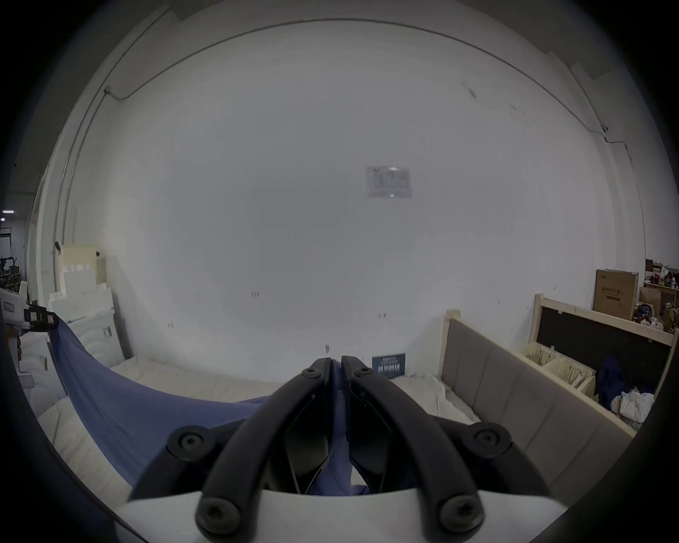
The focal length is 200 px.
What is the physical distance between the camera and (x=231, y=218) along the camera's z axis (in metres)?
0.89

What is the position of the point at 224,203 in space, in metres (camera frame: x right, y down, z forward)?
(-0.592, -0.351, 0.887)

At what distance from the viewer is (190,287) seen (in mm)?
914

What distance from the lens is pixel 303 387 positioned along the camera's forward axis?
2.90 inches

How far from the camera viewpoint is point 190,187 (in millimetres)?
873

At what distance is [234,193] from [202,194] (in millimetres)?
218

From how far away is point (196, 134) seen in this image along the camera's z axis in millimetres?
844

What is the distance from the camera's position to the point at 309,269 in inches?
36.07

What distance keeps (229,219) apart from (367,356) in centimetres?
98.1

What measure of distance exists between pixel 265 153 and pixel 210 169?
1.100 feet

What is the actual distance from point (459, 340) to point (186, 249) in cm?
143.2

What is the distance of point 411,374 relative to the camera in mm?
951

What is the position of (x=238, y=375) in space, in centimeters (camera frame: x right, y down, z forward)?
(-56.9, 57.9, 94.0)

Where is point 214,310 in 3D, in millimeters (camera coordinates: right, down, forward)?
(-663, 202, 922)

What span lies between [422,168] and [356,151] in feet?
1.13

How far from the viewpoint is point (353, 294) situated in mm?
925

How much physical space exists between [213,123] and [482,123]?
1.69 m

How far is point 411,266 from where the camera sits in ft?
3.01

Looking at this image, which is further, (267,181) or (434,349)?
(434,349)
